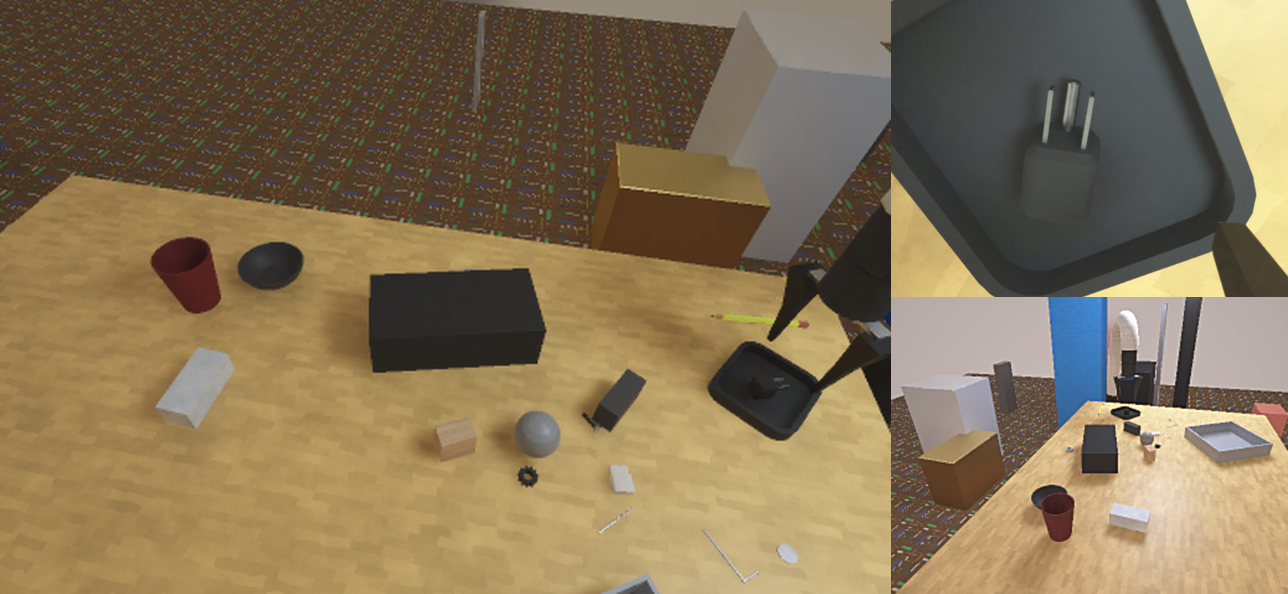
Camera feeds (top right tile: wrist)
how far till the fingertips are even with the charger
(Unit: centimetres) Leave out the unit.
3.9
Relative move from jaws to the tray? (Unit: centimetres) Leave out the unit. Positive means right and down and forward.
[-3.0, -0.6, 6.8]
